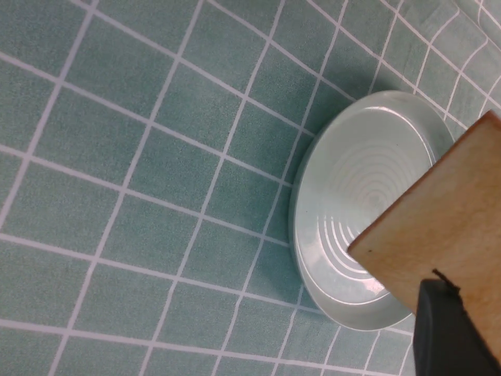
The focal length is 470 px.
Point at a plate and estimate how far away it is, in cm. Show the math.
Pixel: (384, 140)
Edges: (334, 320), (391, 91)
Apparent span = sqrt((391 - 334)**2 + (320 - 91)**2) = 236 px
True span ~ 17.1 cm
Distance = focal length * true span / apparent span = 470 * 17.1 / 236 = 34.1 cm
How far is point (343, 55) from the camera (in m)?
0.338
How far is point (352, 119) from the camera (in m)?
0.337
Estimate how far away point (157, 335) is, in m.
0.274
